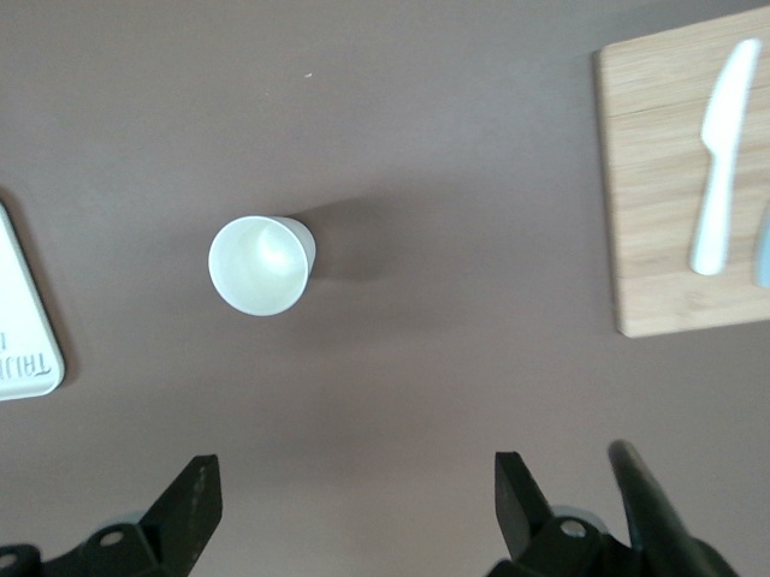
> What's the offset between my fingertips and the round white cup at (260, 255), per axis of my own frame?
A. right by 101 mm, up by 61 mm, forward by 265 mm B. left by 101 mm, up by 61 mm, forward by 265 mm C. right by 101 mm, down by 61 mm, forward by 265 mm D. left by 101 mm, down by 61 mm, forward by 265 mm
B
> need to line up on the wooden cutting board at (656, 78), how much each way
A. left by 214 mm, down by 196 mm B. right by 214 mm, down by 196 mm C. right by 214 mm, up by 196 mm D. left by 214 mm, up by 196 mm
C
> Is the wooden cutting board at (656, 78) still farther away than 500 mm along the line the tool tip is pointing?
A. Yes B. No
B
